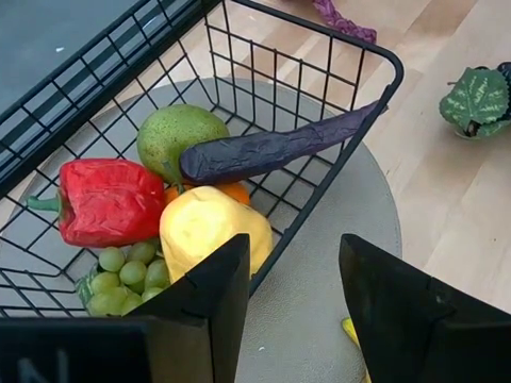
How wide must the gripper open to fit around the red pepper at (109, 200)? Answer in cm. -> About 6.7 cm
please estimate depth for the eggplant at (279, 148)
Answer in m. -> About 0.277 m
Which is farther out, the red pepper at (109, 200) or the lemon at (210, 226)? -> The red pepper
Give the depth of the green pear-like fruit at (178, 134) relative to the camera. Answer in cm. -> About 28.9 cm
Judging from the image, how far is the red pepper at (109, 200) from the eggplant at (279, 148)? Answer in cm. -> About 13.5 cm
